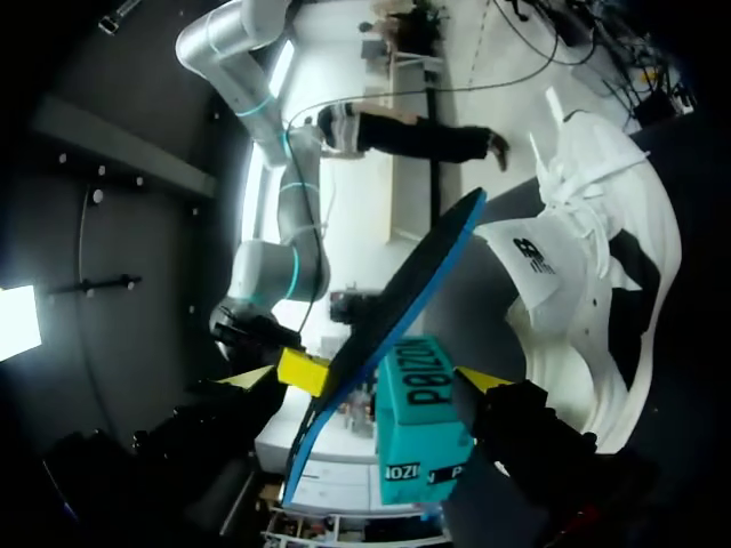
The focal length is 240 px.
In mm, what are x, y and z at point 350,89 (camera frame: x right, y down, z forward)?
(-255, -2958, 2884)

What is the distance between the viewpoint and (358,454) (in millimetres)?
2747

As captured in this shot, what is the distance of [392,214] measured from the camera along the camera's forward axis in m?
2.509

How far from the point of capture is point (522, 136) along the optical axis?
1.143 meters

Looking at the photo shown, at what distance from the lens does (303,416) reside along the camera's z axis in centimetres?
332.3

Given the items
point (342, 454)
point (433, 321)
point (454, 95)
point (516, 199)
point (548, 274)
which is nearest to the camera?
point (548, 274)

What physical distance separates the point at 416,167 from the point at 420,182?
0.226 metres

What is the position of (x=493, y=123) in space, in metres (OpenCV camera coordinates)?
(1.045, -1.281, 1.468)

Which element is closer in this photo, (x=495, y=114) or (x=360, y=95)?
(x=495, y=114)

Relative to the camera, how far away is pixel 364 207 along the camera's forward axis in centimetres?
301.2

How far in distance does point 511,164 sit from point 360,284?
223.7cm

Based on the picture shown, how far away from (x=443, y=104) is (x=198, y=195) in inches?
134.46

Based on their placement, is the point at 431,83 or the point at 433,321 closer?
the point at 433,321

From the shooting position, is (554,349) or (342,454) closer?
(554,349)

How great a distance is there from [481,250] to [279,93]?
4210 millimetres

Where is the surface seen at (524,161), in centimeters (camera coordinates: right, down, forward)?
(103.1, -77.3, 118.4)

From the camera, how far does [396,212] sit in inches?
121.59

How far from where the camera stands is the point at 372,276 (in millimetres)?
3079

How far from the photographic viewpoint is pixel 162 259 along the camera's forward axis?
1990mm

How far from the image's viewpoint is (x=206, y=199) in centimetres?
250.0

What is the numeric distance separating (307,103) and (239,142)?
1218mm

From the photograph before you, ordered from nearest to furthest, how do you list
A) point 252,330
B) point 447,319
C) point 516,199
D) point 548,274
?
point 548,274
point 252,330
point 516,199
point 447,319

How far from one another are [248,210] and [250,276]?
2.888 metres
